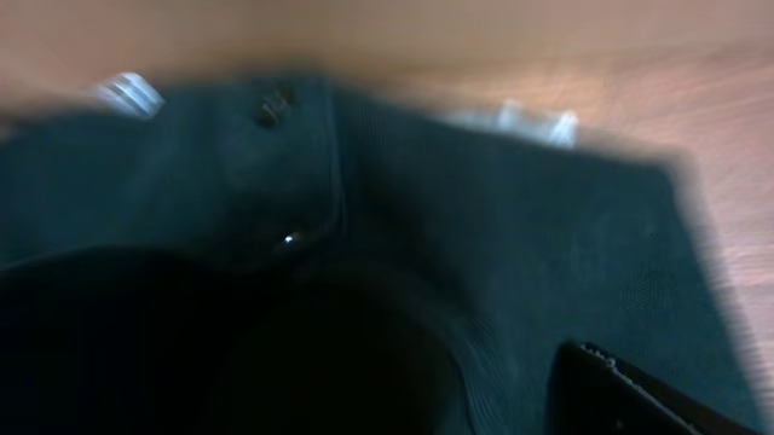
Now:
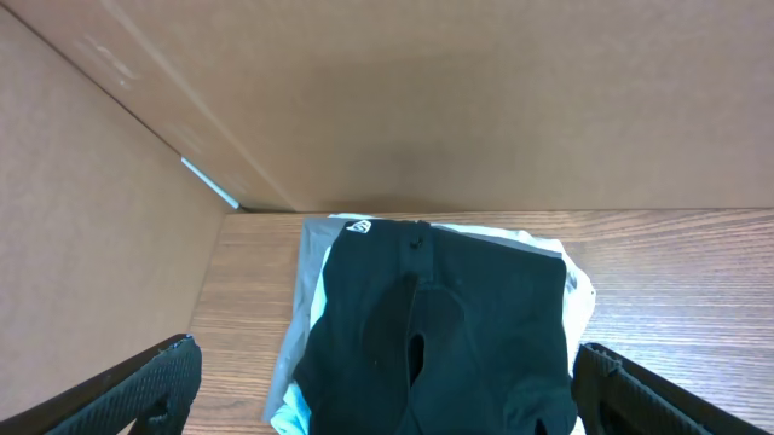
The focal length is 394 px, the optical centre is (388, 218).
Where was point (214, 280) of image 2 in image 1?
out of view
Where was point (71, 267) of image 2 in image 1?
out of view
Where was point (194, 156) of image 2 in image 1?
out of view
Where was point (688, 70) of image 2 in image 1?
out of view
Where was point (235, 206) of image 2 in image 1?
out of view
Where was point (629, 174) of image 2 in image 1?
out of view
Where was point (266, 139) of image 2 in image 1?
out of view
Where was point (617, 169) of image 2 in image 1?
out of view
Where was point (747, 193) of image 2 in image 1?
out of view
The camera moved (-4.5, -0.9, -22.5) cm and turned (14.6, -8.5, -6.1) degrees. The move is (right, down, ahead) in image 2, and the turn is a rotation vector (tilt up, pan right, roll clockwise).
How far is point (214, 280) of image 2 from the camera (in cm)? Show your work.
Same point in image 1: out of view, so can't triangulate
Depth by eye ≈ 56.1 cm
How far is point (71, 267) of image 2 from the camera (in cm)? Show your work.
Same point in image 1: out of view, so can't triangulate
Depth by eye ≈ 36.9 cm
